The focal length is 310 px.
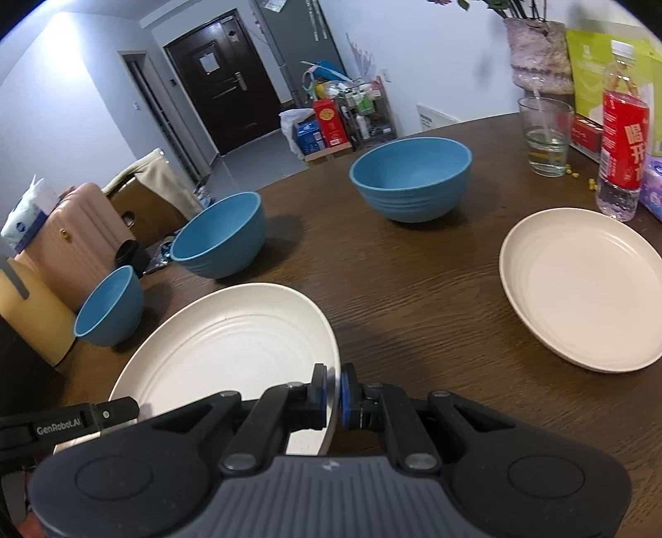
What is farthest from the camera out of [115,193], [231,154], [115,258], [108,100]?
[231,154]

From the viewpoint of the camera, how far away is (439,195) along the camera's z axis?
293 millimetres

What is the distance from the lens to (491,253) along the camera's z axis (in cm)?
29.1

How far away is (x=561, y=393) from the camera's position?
17.7 cm

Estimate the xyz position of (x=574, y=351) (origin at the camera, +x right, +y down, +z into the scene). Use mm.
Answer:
(194, 42, 187)

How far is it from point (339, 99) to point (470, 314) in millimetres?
1885

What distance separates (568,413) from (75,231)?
77.0 cm

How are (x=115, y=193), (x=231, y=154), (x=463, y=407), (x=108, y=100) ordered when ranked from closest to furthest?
(x=463, y=407) < (x=115, y=193) < (x=108, y=100) < (x=231, y=154)

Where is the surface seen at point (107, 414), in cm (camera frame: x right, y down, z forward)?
(-14.7, 7.6, 15.2)

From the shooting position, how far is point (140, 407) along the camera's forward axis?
0.19m

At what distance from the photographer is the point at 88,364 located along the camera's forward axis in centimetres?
42.2

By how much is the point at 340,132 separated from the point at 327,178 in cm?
137.8

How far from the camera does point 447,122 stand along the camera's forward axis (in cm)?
102.1

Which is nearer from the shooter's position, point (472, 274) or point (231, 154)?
point (472, 274)

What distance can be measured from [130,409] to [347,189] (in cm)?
43.1

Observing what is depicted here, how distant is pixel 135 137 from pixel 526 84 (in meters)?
3.06

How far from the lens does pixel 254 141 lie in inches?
167.54

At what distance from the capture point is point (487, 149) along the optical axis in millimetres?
441

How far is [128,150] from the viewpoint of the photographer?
2.03 metres

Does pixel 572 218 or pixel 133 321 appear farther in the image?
pixel 133 321

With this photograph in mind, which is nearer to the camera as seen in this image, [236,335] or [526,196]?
[236,335]

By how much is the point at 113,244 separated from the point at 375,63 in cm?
178.5

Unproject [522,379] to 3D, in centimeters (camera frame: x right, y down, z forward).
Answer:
(14.7, 6.3, 19.9)
